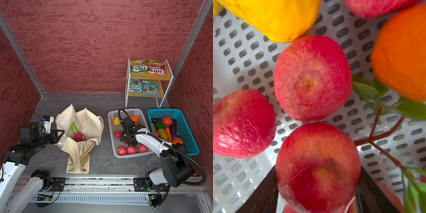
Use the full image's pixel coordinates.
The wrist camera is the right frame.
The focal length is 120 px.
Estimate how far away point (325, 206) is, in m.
0.07
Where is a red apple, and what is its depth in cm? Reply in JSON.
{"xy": [318, 162], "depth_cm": 7.1}
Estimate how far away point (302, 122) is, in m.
0.13
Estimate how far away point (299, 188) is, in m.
0.07
